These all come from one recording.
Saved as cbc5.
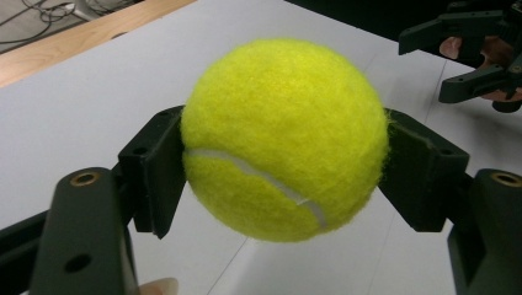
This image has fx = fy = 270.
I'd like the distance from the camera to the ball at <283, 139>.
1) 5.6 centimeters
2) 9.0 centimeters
1
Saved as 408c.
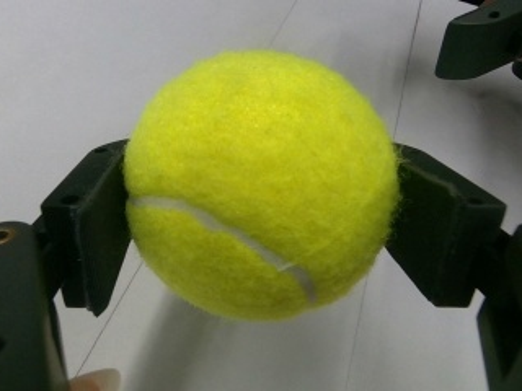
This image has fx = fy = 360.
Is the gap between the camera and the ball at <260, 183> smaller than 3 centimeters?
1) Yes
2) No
2
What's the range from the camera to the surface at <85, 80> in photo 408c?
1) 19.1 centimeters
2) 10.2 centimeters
1
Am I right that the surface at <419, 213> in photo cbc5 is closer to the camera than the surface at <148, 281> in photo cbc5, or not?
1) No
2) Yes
2
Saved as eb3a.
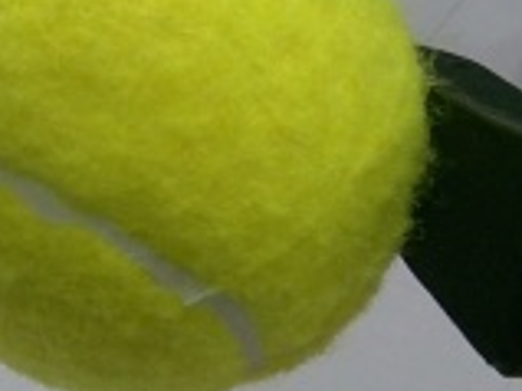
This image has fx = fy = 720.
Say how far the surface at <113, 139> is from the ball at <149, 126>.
0.3 centimeters
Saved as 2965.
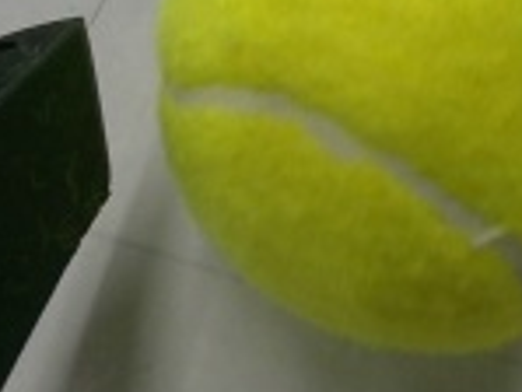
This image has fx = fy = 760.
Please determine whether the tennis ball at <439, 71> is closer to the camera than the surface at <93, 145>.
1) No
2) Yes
2
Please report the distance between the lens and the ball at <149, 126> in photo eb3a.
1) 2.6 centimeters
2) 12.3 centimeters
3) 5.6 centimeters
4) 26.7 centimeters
3
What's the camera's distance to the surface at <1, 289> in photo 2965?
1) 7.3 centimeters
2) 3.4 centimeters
1
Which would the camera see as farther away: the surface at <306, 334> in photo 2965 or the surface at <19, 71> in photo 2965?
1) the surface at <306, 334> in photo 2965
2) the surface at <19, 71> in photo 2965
1
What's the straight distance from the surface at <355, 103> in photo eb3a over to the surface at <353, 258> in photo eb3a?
1.4 centimeters
